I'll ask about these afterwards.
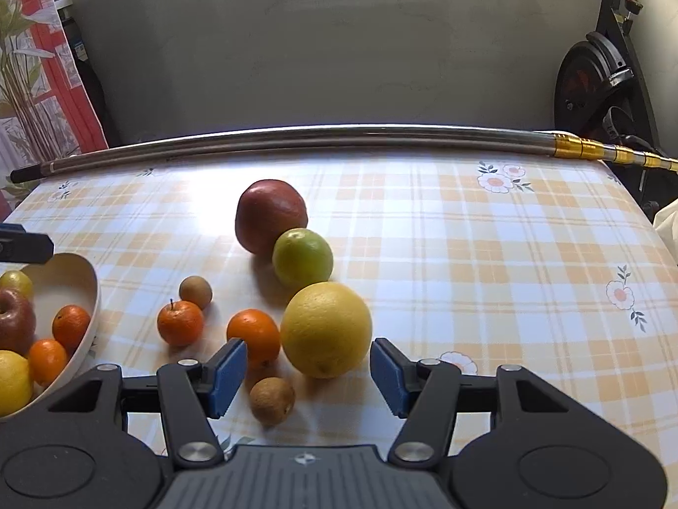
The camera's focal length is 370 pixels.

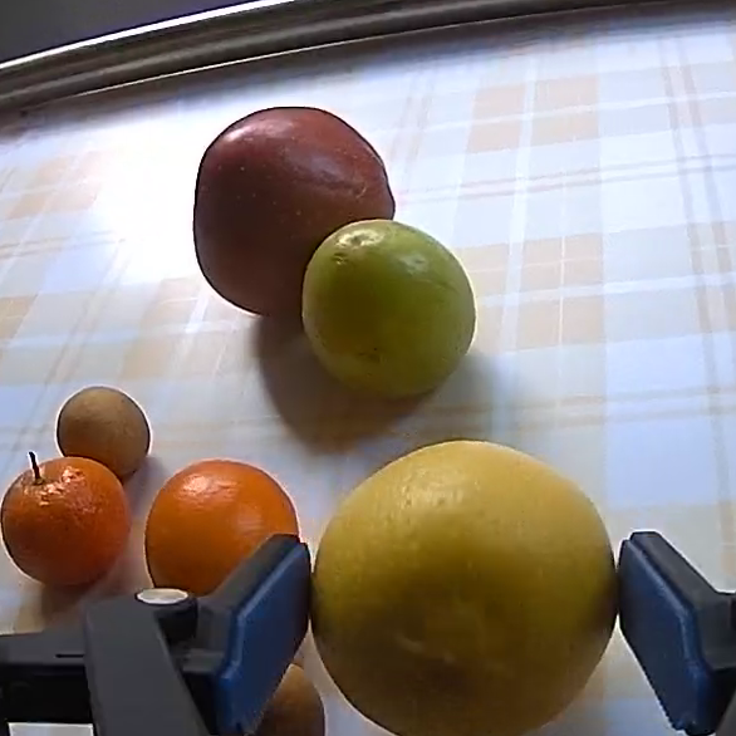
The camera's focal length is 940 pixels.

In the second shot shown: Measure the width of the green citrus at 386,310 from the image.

approximately 4.5 cm

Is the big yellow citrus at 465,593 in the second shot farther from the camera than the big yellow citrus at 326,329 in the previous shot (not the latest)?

no

